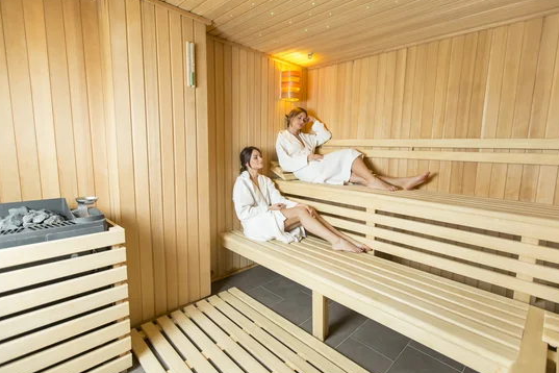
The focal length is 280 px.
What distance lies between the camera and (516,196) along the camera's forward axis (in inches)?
80.8

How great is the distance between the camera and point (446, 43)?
230 cm

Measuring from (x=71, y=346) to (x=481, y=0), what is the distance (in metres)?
3.03

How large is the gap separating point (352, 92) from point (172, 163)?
1.95 metres

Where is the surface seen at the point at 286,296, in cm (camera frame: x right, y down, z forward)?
(7, 95, 245)

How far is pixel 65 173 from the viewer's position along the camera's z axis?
185 centimetres

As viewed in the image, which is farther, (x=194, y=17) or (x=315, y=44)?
(x=315, y=44)

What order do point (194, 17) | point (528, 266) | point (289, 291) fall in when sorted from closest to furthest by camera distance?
point (528, 266)
point (194, 17)
point (289, 291)

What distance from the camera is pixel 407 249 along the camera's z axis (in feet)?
6.47

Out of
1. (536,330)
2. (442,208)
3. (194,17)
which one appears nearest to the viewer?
(536,330)

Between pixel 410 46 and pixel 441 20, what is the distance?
1.55 feet

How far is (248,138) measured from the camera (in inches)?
114

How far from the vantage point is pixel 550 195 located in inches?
75.5

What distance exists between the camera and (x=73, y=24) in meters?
1.81

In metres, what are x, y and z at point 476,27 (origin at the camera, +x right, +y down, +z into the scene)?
(1.50, -1.21, 2.10)

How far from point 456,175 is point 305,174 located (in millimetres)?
1307

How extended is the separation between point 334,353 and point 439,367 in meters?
0.63

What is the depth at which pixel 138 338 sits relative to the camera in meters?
1.86

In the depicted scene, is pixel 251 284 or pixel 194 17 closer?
pixel 194 17

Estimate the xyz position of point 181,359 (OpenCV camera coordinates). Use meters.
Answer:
(-0.56, 1.00, 1.65)

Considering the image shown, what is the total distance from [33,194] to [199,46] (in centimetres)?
148

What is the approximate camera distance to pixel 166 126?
204 cm

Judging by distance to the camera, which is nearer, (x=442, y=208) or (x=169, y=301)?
(x=442, y=208)
